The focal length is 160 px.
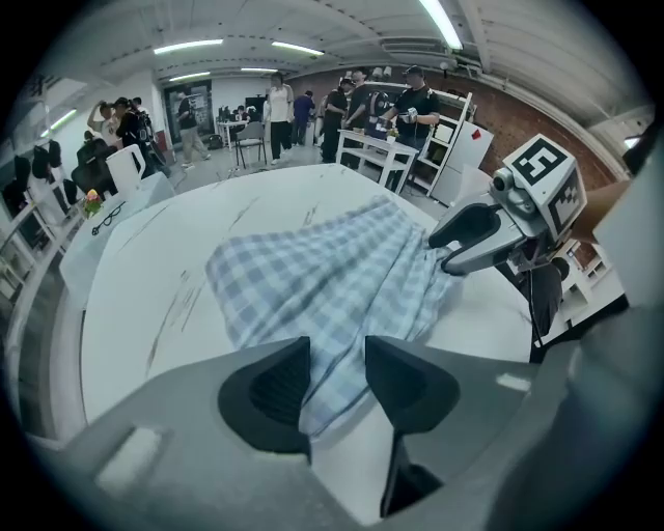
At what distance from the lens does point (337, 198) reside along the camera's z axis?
30.8 cm

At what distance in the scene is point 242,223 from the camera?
22.2cm

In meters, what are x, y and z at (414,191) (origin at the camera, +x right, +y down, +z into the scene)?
(1.446, -1.254, 2.555)

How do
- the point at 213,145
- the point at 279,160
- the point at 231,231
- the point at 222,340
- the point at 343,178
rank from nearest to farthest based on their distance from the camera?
the point at 222,340, the point at 231,231, the point at 343,178, the point at 279,160, the point at 213,145

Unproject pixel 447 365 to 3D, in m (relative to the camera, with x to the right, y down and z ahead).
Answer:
(0.046, 0.044, 0.049)

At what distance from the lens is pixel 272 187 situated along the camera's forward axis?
313mm

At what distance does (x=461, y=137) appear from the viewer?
5.473ft

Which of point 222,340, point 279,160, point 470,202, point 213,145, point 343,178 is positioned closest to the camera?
point 222,340

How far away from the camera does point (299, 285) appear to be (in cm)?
14.4

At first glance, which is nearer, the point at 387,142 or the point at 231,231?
the point at 231,231

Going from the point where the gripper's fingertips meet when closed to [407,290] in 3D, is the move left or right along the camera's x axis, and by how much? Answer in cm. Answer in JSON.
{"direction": "right", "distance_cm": 7.6}

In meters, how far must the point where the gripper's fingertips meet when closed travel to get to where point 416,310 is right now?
0.090

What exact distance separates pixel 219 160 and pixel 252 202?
4.045 metres

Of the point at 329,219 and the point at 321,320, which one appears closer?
the point at 321,320

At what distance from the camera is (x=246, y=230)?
211 millimetres

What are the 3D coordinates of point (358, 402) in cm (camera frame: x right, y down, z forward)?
(1.8, 11.3, 9.7)

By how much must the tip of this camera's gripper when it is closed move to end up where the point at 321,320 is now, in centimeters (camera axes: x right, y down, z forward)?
(-2.1, 0.2, 2.4)

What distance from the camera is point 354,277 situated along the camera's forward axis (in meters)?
0.170

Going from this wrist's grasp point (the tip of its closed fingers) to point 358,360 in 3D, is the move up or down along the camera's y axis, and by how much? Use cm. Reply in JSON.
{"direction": "down", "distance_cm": 3.6}

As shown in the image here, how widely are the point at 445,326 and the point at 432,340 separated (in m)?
0.030

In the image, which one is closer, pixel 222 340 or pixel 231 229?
pixel 222 340

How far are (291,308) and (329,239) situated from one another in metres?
0.101

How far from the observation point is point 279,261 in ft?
0.508

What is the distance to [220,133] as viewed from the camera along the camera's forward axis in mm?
3369

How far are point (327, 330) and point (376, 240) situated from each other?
0.135 metres

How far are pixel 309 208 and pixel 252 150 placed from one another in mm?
4288
